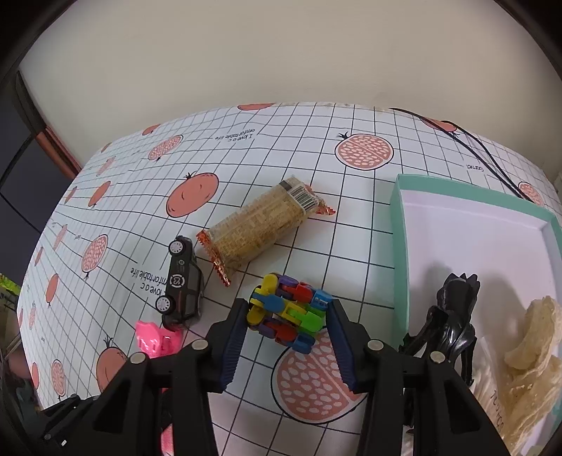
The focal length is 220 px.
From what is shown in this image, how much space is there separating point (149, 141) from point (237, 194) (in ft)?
1.08

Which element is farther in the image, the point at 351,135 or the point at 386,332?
the point at 351,135

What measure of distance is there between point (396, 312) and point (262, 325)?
0.273 ft

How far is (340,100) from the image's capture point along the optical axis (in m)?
0.30

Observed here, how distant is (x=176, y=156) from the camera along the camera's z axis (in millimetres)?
276

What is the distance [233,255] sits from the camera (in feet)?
0.48

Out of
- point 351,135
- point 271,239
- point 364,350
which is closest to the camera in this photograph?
point 364,350

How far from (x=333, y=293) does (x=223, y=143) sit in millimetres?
243

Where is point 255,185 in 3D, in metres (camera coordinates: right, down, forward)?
(-0.028, -0.061, 0.206)

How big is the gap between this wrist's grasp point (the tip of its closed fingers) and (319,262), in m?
0.04

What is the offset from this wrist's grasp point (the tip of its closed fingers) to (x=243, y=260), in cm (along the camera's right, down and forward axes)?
(-3.0, -2.8, 2.0)

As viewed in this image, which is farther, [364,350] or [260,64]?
[260,64]

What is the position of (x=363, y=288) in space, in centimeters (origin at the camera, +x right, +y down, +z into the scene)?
(5.3, 2.8, 13.9)

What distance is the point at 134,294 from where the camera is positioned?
6.75 inches

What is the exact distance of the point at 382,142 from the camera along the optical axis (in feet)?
0.68

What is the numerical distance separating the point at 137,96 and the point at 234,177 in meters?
0.51

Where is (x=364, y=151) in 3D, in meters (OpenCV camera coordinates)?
(0.086, -0.104, 0.205)

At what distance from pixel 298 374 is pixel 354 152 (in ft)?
0.69

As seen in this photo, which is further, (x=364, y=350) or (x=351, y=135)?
(x=351, y=135)

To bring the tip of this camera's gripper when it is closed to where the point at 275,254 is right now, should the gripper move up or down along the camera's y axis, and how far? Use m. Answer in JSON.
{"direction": "up", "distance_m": 0.031}

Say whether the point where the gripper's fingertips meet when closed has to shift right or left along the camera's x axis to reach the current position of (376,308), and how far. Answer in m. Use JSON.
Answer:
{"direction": "right", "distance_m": 0.060}

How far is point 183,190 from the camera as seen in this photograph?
0.752 ft

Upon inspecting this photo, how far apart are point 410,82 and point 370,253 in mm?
306

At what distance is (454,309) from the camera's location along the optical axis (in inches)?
3.52

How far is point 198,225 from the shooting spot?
0.641 feet

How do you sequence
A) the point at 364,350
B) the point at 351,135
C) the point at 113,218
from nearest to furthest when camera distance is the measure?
the point at 364,350
the point at 351,135
the point at 113,218

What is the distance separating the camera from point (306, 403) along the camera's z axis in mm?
108
